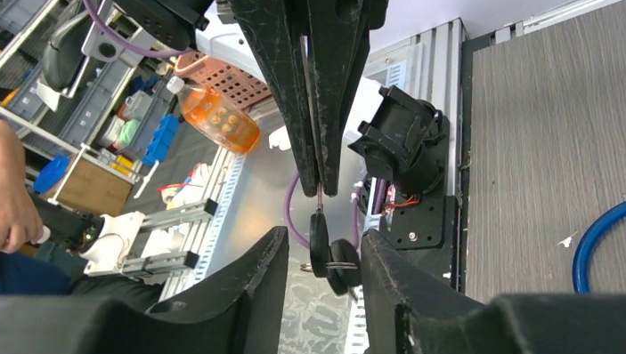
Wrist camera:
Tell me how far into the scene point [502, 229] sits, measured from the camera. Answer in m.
0.411
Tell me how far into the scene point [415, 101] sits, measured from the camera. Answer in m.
0.418
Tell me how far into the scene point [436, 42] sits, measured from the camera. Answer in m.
0.644
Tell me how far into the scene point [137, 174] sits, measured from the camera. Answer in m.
3.564
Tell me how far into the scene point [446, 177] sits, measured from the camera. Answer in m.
0.487
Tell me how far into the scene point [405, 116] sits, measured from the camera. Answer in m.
0.414
